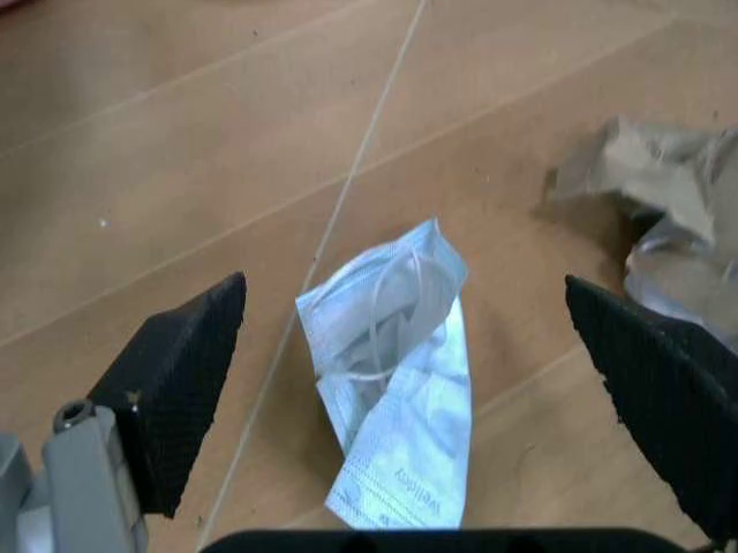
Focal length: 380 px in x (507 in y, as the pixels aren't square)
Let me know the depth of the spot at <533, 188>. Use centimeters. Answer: 24.7 centimeters
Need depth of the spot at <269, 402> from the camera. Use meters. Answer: 0.208 meters
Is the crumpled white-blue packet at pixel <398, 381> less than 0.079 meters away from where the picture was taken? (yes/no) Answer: no
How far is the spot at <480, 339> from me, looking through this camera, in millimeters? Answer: 211 millimeters
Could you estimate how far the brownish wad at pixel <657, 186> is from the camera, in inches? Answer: 7.1 inches
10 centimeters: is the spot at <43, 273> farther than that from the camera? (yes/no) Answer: yes
